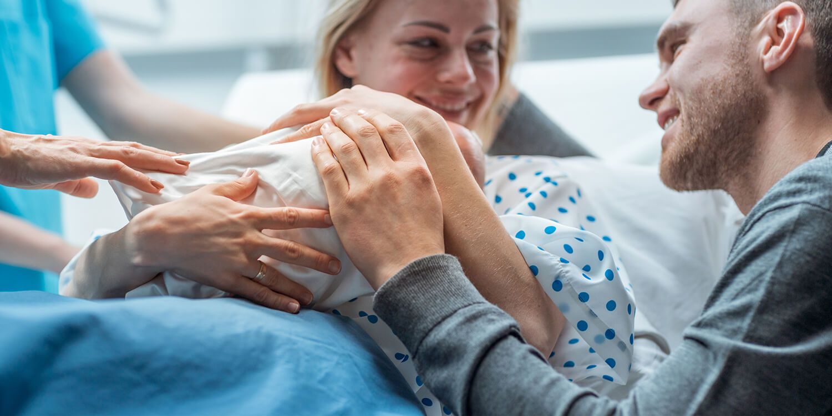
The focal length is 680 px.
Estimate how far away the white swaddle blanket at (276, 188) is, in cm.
88.5
